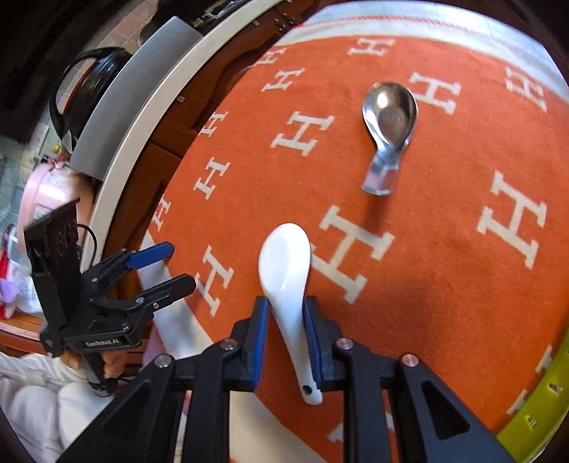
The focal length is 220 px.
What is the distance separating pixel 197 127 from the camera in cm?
34.8

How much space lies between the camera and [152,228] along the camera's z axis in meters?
0.288

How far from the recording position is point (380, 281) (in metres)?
0.109

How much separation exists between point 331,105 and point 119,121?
386 millimetres

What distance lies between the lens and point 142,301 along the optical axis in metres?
0.132

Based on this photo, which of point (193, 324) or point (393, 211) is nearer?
point (393, 211)

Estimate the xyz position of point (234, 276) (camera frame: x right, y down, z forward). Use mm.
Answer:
(-39, 24, 167)

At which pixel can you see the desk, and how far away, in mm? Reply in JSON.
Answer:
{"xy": [443, 285], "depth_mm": 89}

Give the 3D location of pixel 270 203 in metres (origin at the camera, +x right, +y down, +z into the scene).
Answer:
(-0.011, -0.032, 0.165)

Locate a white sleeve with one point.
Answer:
[42,402]

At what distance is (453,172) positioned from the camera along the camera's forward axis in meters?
0.095

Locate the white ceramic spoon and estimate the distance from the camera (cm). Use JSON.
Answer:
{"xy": [285, 263], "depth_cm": 12.7}

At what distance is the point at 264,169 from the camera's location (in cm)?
17.9

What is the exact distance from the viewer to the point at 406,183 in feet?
0.366

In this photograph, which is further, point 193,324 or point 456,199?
point 193,324

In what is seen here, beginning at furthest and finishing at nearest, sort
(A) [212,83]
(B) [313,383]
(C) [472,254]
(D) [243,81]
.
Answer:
(A) [212,83]
(D) [243,81]
(B) [313,383]
(C) [472,254]

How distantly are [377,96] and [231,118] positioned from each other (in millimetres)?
188

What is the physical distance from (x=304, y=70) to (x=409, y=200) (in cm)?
20.0

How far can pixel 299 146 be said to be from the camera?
0.164m

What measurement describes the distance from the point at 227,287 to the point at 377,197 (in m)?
0.129
